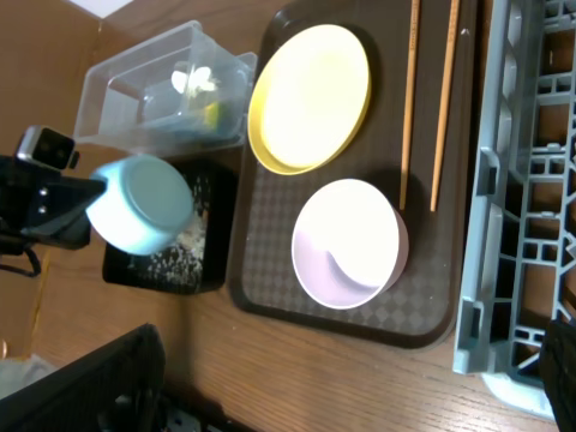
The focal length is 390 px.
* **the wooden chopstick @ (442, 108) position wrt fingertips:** right: 90 millimeters; up: 9 millimeters; forward: 305 millimeters
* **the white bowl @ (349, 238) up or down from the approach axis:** down
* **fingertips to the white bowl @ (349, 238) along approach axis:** 280 millimeters
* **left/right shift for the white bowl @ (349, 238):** right: 3 millimeters
